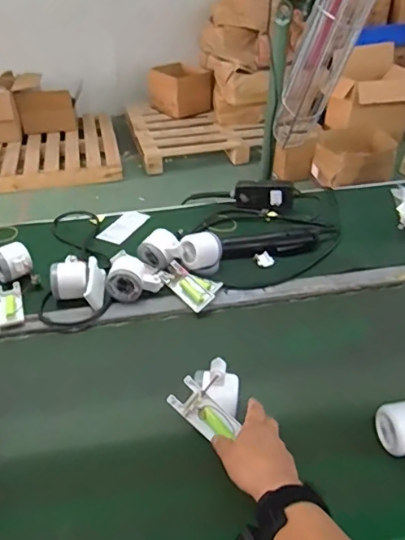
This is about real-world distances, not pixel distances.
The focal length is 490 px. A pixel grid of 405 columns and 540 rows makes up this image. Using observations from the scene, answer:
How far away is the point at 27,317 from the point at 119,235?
0.304 m

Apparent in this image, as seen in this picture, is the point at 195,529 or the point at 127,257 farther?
the point at 127,257

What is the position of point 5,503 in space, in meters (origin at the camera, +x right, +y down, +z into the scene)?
(-0.217, 0.258, 0.504)

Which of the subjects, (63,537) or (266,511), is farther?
(63,537)

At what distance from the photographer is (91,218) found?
1.032m

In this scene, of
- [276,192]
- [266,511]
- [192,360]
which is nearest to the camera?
[266,511]

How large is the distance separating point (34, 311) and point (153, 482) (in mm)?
358

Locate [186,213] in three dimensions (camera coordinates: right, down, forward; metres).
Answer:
(-0.035, -0.116, 1.025)

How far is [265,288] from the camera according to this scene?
0.827 m

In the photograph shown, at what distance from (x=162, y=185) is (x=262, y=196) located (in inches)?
75.15

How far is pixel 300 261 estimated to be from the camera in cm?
88.1

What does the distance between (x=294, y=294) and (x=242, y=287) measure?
0.085 metres

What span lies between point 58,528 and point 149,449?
0.134m

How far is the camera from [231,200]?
3.450ft

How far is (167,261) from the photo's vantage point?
0.836m

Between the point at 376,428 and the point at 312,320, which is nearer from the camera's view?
the point at 376,428

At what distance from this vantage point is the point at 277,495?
0.399 m

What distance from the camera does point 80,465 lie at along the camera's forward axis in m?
0.555

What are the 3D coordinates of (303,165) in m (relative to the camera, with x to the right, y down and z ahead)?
(0.550, -0.571, 2.816)

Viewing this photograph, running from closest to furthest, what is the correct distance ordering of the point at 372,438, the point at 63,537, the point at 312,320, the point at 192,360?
the point at 63,537 → the point at 372,438 → the point at 192,360 → the point at 312,320

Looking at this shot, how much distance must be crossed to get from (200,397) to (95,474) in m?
0.153

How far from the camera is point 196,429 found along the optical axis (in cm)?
55.4

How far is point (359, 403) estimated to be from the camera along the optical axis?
2.073 ft
